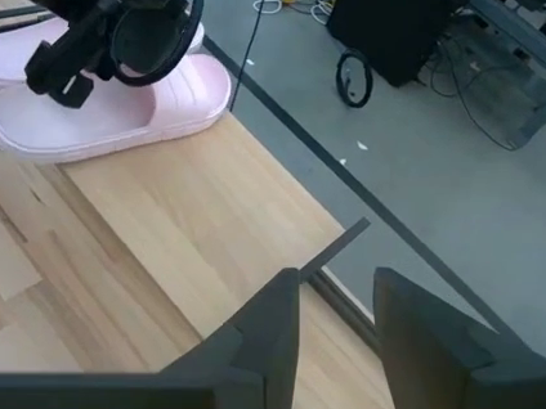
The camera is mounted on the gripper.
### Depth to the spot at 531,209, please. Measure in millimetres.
2193mm

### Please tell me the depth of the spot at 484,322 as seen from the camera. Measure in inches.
66.3in

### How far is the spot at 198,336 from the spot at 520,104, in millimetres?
3052mm

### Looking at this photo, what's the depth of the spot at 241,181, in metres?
0.460m

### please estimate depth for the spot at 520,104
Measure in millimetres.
2730mm

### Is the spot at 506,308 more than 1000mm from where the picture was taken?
yes

